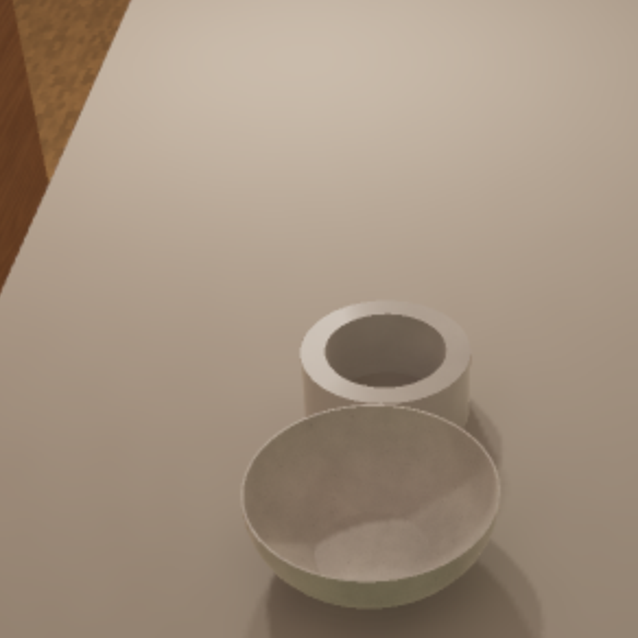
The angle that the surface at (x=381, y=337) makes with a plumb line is 0 degrees.
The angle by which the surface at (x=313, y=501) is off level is 37 degrees.
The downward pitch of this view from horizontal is 36 degrees.
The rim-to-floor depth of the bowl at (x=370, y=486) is 0.051 m.
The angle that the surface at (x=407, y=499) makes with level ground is 33 degrees.
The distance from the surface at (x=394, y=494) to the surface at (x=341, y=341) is 0.123 m.
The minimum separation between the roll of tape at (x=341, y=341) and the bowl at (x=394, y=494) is 0.008 m.
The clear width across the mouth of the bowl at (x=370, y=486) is 0.139 m.
